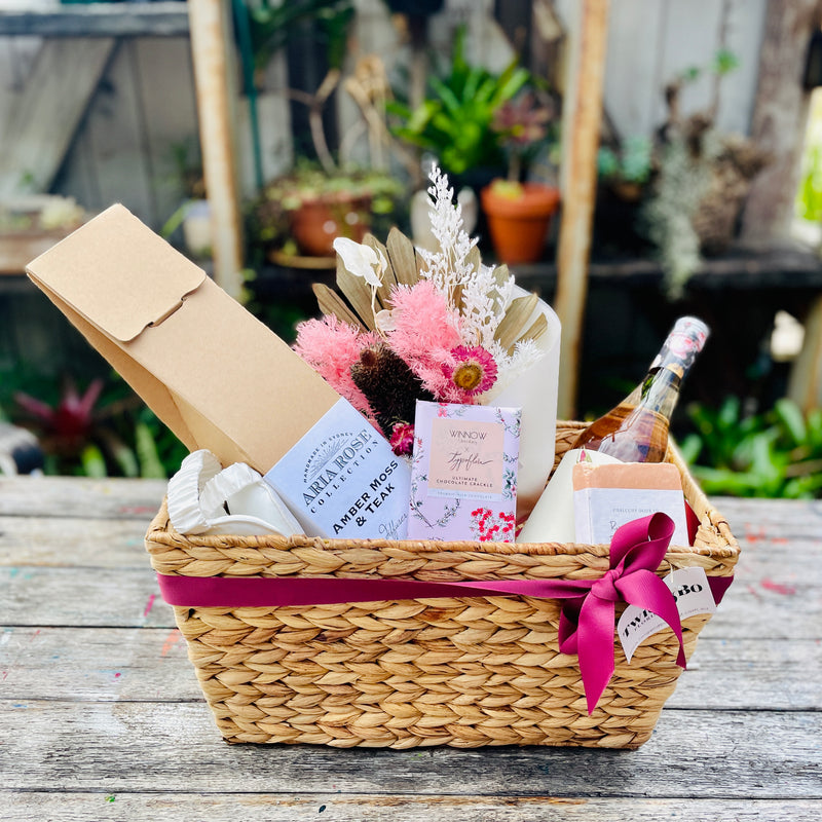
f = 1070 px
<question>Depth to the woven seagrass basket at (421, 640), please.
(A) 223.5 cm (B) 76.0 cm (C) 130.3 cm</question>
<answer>B</answer>
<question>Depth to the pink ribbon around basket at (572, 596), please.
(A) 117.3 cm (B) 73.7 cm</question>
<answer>B</answer>
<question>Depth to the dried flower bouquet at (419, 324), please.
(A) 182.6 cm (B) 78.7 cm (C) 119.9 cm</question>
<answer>B</answer>
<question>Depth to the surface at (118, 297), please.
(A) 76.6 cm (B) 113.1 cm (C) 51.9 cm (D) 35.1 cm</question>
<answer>A</answer>
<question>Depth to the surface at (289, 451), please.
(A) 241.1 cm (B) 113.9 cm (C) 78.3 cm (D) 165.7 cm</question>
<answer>C</answer>
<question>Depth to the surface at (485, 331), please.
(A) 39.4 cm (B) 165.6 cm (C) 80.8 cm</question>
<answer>C</answer>
